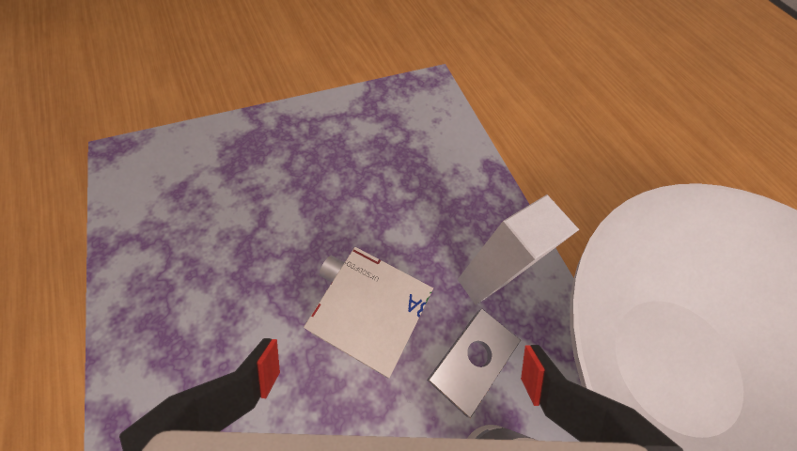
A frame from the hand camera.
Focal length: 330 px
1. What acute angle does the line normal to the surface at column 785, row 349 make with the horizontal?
53°
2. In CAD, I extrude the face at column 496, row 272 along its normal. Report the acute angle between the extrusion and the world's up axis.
90°
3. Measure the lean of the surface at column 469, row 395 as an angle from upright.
90°
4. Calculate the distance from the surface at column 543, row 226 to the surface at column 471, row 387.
13 cm
